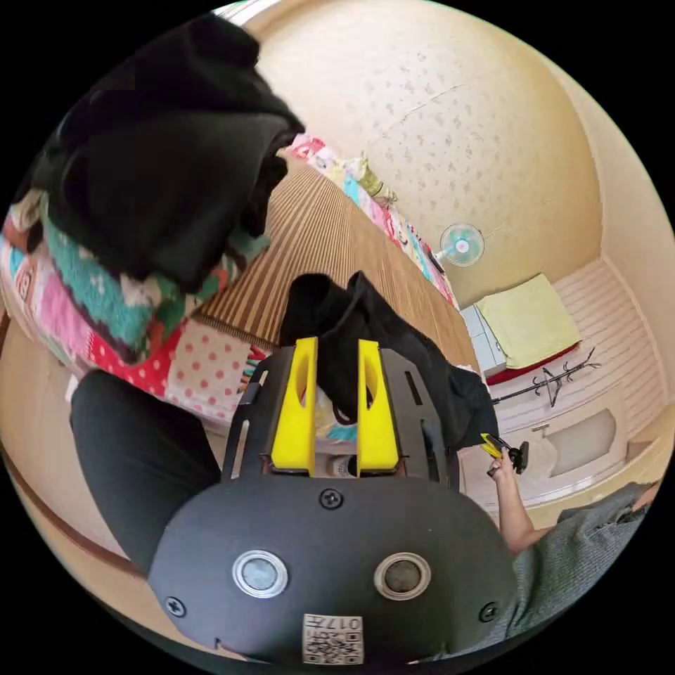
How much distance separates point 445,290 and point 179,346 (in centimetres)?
177.9

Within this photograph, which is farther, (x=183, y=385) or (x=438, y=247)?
(x=438, y=247)

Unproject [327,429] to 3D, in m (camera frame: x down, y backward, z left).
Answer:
(0.157, -0.344, 0.026)

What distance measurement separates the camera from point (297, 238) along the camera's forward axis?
0.447m

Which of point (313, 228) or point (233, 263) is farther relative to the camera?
point (313, 228)

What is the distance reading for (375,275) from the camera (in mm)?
699

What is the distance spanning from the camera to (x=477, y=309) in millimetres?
2463

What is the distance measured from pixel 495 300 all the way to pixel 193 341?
10.547ft

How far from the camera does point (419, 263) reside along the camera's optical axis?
4.272 feet

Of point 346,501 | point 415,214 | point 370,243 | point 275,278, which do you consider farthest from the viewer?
point 415,214

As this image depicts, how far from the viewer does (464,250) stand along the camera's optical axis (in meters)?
1.558

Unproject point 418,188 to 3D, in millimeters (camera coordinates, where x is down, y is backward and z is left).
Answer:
(-1433, -1415, -708)

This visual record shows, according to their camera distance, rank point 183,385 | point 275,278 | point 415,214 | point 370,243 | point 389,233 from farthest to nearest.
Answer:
point 415,214, point 389,233, point 370,243, point 275,278, point 183,385

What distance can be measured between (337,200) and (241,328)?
31.48 inches

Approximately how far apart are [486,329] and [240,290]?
291.0 cm

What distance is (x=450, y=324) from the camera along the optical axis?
117.7cm

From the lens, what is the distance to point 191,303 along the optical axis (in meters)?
0.207

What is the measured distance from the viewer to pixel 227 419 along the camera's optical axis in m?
0.238

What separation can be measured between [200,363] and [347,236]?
2.119 feet

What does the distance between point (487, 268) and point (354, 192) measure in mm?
2072

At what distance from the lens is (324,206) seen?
0.632 m

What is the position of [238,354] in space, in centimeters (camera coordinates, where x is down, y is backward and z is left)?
(1.5, -26.0, 14.6)

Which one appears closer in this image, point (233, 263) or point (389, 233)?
point (233, 263)
